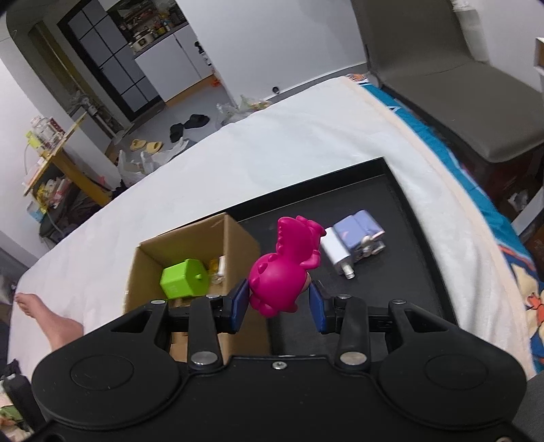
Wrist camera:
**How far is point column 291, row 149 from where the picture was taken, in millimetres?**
Its depth is about 467 mm.

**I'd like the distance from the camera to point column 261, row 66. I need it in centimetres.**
128 cm.

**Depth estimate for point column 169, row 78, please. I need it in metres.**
I'd say 2.13 m.

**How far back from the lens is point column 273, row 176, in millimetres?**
The depth is 444 mm.

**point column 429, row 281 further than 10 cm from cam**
Yes.

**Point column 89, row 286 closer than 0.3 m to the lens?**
No.

